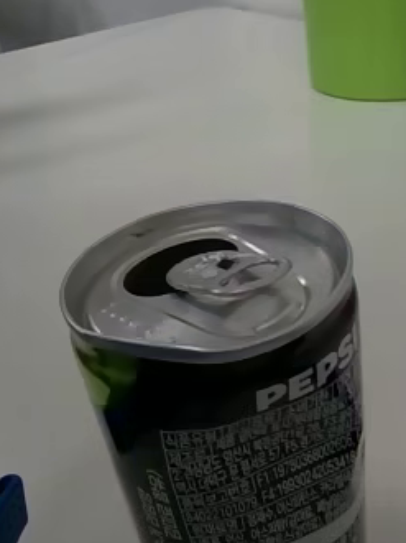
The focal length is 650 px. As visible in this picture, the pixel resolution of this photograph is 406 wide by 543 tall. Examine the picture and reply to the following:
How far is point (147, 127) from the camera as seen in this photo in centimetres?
53.8

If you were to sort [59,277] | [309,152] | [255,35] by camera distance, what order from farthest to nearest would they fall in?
[255,35], [309,152], [59,277]

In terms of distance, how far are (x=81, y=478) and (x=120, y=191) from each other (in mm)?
243

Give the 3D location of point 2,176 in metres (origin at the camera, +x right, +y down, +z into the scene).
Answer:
(-0.144, -0.068, 0.484)

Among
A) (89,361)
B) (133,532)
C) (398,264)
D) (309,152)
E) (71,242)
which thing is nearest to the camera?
(89,361)

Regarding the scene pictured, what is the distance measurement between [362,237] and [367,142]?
13.7 cm

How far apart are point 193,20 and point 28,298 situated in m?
0.706

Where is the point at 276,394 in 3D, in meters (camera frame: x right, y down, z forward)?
(0.012, 0.020, 0.102)

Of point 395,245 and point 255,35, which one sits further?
point 255,35

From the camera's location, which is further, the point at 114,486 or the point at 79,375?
the point at 79,375

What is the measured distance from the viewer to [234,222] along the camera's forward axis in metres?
0.133

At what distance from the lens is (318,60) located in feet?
1.772

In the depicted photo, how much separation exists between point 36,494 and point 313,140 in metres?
0.324

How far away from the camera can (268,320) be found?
0.102 metres

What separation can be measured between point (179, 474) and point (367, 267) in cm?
21.3

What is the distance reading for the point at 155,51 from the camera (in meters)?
0.778

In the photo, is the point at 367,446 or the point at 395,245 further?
the point at 395,245

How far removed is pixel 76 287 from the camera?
11.9 centimetres

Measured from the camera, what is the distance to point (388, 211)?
1.141 feet

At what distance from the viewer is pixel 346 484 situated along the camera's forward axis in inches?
4.81

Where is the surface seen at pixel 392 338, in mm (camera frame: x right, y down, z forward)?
(76, 27, 253)

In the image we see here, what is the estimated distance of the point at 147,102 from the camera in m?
0.602

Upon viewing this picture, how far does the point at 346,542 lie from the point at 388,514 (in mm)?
60
